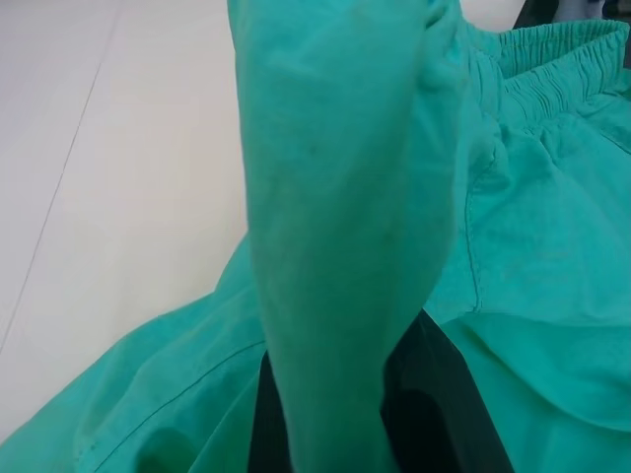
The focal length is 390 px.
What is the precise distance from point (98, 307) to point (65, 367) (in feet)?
0.115

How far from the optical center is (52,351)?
8.59 inches

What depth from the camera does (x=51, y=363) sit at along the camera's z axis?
0.215 metres

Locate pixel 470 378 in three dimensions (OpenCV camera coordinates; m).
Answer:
(0.026, 0.024, 0.066)

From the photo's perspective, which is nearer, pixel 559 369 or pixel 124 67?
pixel 559 369

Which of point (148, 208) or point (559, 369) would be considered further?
point (148, 208)

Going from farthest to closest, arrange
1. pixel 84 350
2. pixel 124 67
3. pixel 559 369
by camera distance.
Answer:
pixel 124 67, pixel 84 350, pixel 559 369

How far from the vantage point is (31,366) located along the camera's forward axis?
0.216 meters

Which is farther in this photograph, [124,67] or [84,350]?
[124,67]

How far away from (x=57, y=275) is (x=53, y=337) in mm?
45

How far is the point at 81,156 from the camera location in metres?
0.314

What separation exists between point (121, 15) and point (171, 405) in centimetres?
49.1

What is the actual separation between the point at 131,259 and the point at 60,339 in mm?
59

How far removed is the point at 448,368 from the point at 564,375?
80 millimetres

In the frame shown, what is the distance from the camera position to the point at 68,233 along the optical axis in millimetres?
268

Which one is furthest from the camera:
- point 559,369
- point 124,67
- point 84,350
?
point 124,67

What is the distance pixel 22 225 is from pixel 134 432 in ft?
0.815

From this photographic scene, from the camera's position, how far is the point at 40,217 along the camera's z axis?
11.16 inches

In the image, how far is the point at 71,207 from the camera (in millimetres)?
282

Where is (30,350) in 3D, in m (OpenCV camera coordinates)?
(-0.165, 0.064, 0.222)

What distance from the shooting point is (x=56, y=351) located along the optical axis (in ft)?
0.715

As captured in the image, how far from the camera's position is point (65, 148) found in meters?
0.324

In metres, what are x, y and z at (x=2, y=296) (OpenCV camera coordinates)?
(-0.203, 0.036, 0.249)
